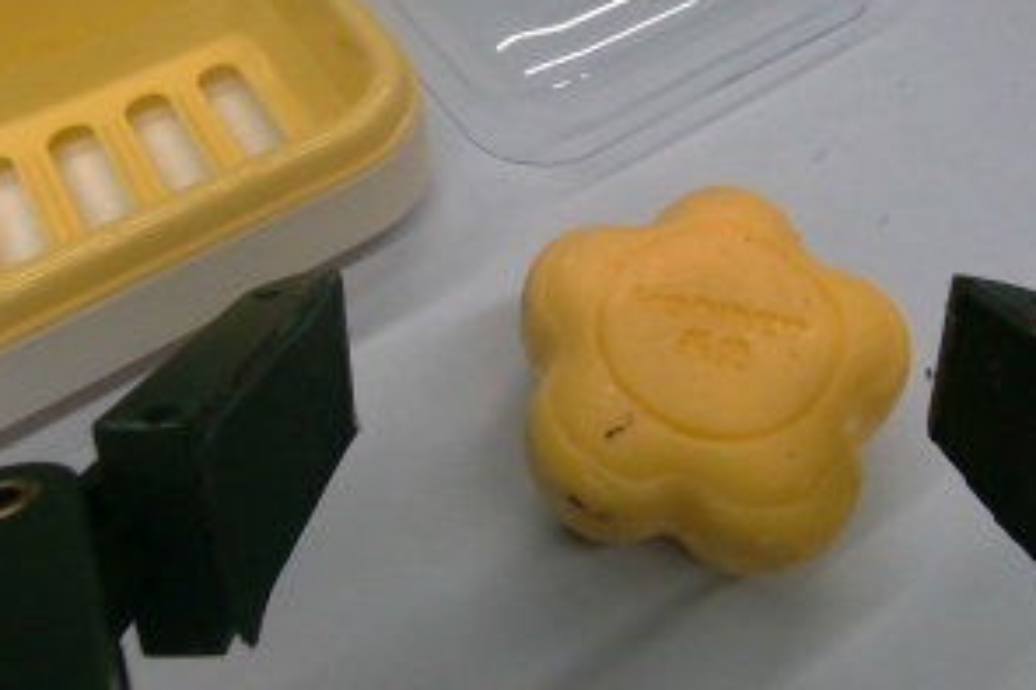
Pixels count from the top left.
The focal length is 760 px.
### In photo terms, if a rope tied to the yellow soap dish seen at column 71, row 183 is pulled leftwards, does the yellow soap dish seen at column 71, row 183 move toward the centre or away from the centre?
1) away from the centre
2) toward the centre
1

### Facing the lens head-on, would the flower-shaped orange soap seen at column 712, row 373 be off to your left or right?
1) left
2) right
1

